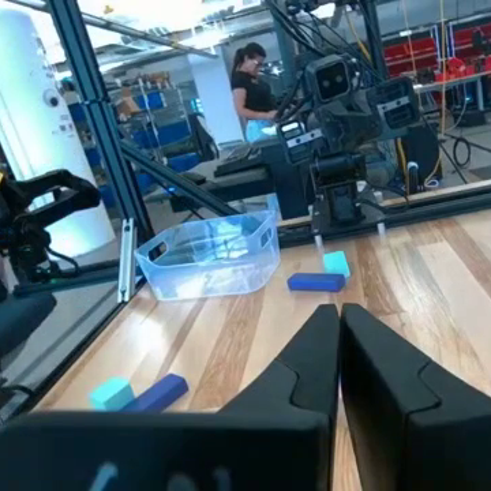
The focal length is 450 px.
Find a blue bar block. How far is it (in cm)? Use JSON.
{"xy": [308, 281], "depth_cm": 58.8}
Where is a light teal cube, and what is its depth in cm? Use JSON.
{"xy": [111, 396], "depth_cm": 40.1}
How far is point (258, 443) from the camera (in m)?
0.04
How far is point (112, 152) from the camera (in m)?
0.73
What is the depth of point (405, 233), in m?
0.71
